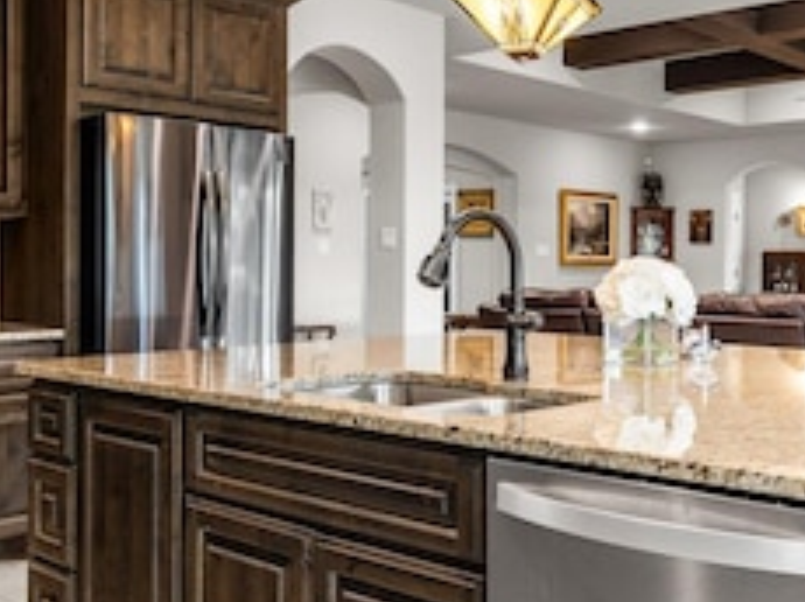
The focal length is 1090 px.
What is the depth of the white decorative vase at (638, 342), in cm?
258.0
